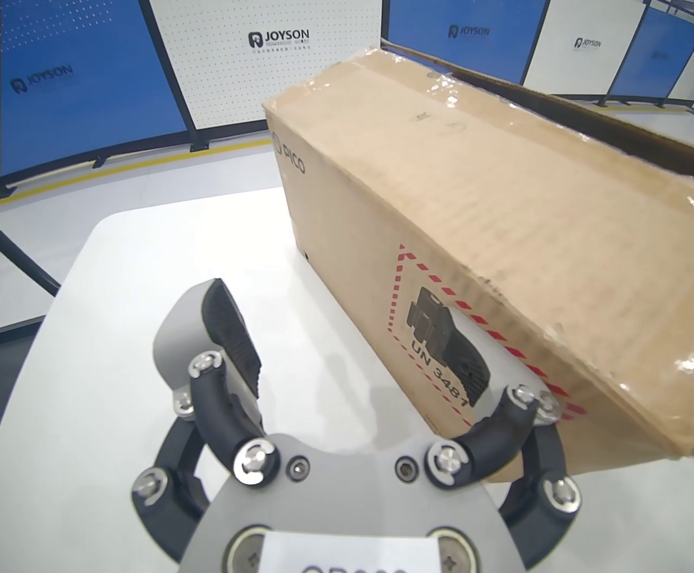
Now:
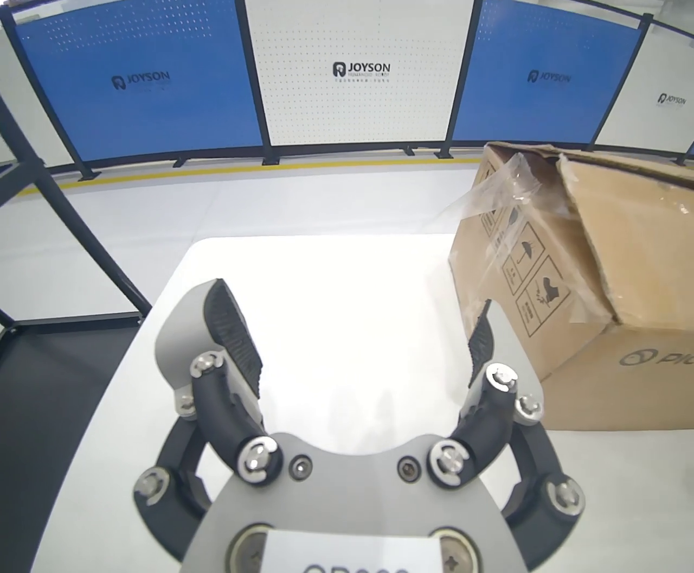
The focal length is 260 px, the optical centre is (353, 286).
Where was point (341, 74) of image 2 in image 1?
[259, 44]
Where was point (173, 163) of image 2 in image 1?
[92, 163]
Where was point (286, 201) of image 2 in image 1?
[223, 185]
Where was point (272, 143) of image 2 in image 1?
[197, 127]
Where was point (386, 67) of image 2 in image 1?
[304, 33]
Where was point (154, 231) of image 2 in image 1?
[82, 238]
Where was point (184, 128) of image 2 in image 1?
[97, 123]
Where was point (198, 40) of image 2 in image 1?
[97, 27]
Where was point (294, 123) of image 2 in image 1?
[217, 102]
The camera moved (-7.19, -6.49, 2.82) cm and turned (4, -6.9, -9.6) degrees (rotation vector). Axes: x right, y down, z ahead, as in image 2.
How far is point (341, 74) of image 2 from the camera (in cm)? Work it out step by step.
Match in image 1: (259, 44)
Lens distortion: too large to triangulate
Depth ≈ 166.7 cm
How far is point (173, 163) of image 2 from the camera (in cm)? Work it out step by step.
Match in image 1: (92, 163)
Lens distortion: too large to triangulate
Depth ≈ 197.6 cm
